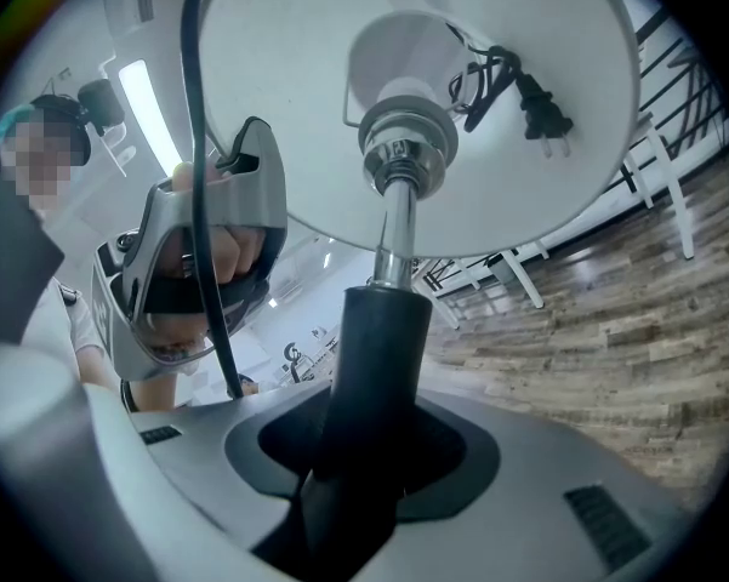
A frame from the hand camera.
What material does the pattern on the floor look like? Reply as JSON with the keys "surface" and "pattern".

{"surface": "floor", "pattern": "wood-grain planks"}

Which is the more faraway one, pixel 491,353 or the stem at 372,343? Reply in plain English.

pixel 491,353

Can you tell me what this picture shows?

A fisheye view from a gripper shows a lamp with a white shade and a metal stem up close, with a person's hand in a grey handheld device beside it, in a bright room with a wood-look floor.

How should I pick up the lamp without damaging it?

Grip it by its sturdy stem rather than the shade, and keep the loose cord and plug from snagging.

